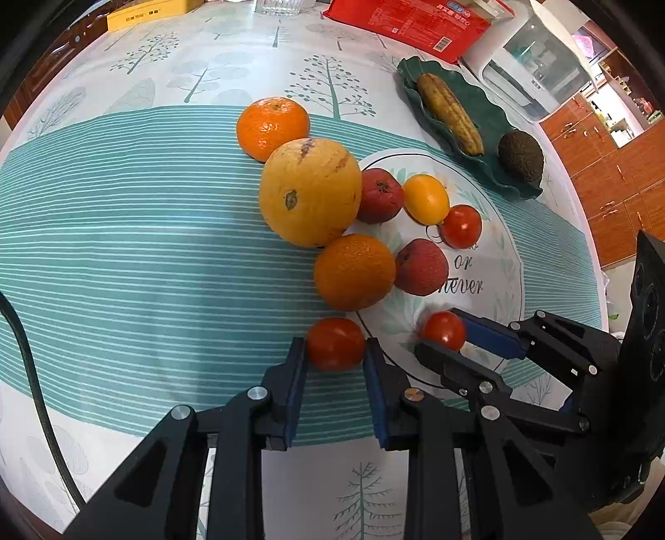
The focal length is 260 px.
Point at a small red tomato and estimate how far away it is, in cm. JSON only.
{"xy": [336, 342], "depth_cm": 10.9}
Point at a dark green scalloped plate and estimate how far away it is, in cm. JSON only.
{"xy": [488, 117], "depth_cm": 26.8}
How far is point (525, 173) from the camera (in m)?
0.21
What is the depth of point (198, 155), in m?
0.14
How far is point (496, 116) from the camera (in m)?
0.27
